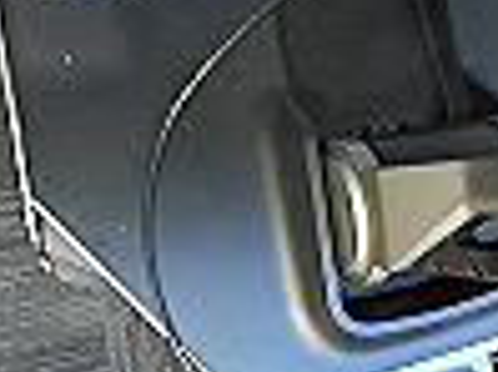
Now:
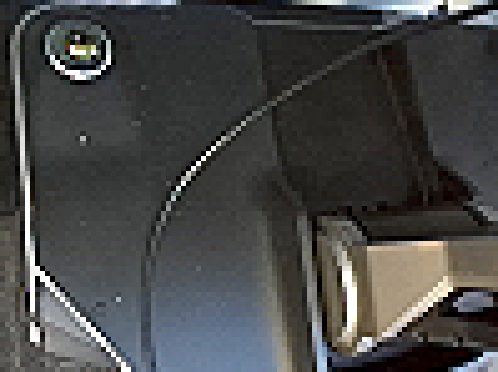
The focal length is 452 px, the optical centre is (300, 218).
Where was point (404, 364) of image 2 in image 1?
[422, 293]
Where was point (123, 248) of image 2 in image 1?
[121, 178]
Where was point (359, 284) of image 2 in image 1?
[369, 210]
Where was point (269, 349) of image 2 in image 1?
[278, 279]
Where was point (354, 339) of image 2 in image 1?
[365, 269]
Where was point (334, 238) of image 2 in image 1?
[344, 163]
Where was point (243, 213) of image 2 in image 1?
[248, 137]
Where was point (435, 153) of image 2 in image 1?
[464, 64]
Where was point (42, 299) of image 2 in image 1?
[43, 232]
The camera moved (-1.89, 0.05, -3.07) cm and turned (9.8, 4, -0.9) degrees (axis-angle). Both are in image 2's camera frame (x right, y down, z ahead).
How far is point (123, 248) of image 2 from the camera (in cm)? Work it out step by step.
Match in image 1: (121, 178)
Lens distortion: small
With the camera's turn undone = (121, 178) rotated by (-9.8, -4, 0.9) degrees = (84, 252)
Disparity in x = 84 - 123 = -39 px
Pixels from centre = 84 - 300 = -216 px
Depth = (focal length * move right - pixels from centre * move ahead) / disparity = (452 * (-1.89) - (-216) * (-3.07)) / (-39) = (-854.28 - 663.12) / (-39) = -1517.4 / (-39) = 38.9 cm
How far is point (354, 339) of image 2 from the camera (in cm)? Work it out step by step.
Match in image 1: (365, 269)
Lens distortion: small
With the camera's turn undone = (365, 269) rotated by (-9.8, -4, 0.9) degrees = (333, 350)
Disparity in x = 333 - 354 = -21 px
Pixels from centre = 333 - 300 = 33 px
Depth = (focal length * move right - pixels from centre * move ahead) / disparity = (452 * (-1.89) - 33 * (-3.07)) / (-21) = (-854.28 - (-101.31)) / (-21) = -752.97 / (-21) = 35.9 cm
